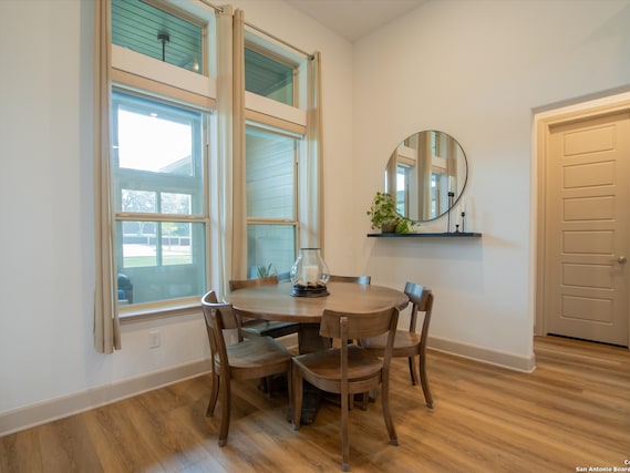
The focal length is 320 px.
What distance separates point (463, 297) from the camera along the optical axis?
323 centimetres

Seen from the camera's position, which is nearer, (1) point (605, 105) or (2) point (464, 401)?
(2) point (464, 401)

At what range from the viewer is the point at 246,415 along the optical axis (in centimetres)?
216

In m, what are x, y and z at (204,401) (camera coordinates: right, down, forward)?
(-0.81, 1.20, 2.35)

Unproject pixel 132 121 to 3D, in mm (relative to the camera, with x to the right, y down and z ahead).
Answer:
(-1460, -920, 2575)

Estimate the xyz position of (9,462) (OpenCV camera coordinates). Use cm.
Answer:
(-163, 121, 172)

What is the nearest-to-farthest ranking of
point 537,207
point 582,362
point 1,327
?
point 1,327, point 582,362, point 537,207

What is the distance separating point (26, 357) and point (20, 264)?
0.59m

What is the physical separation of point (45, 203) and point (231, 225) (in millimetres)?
1255

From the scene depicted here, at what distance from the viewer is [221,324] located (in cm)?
182

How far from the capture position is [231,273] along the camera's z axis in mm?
2816

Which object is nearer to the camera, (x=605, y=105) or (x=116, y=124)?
(x=116, y=124)

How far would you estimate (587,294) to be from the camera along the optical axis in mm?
3655

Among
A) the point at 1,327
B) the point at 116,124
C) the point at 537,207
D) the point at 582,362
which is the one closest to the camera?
the point at 1,327

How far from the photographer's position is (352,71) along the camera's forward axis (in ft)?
13.8

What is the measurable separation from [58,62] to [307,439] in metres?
2.88

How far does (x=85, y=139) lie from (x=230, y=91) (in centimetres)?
119

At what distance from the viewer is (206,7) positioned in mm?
2768

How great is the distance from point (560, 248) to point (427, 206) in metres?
1.82

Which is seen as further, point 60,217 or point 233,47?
point 233,47

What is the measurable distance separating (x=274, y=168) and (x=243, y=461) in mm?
2691

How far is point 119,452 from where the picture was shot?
180 cm

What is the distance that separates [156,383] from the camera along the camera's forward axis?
255 cm
